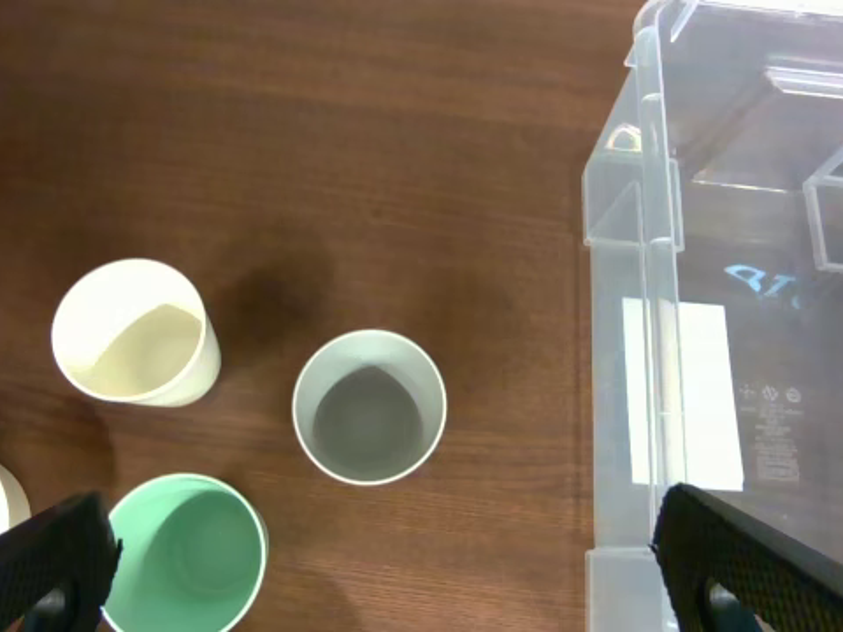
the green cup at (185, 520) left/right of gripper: Left
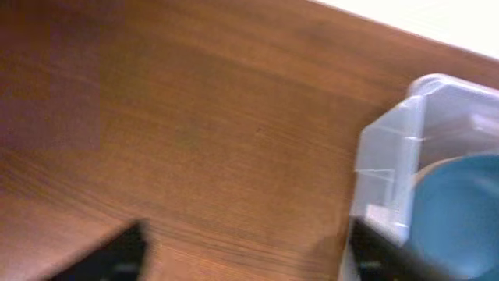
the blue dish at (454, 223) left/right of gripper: Right
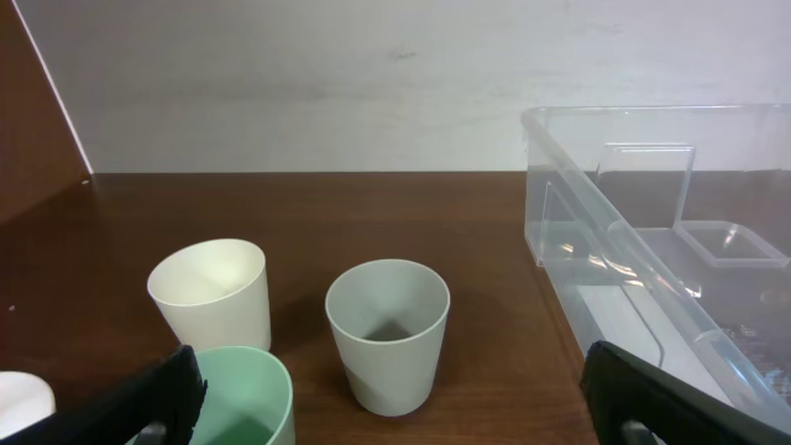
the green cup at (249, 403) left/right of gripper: Left
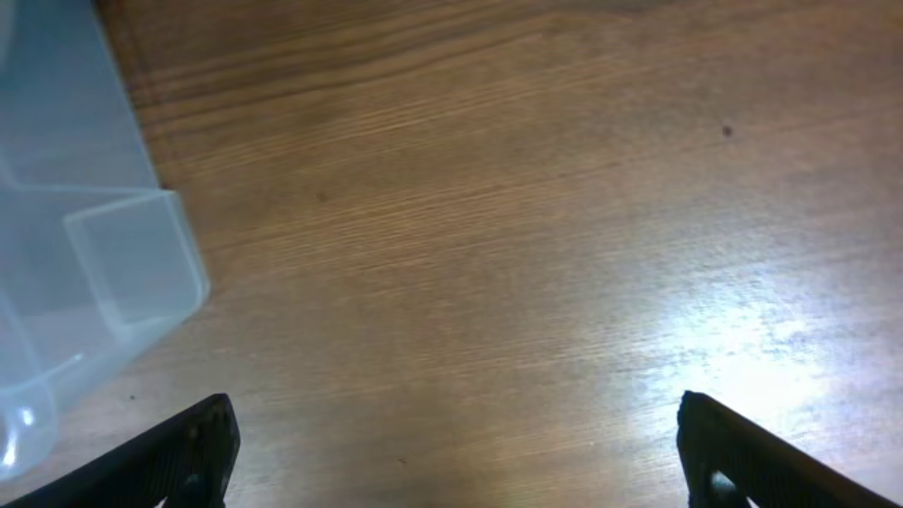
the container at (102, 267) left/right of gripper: Left
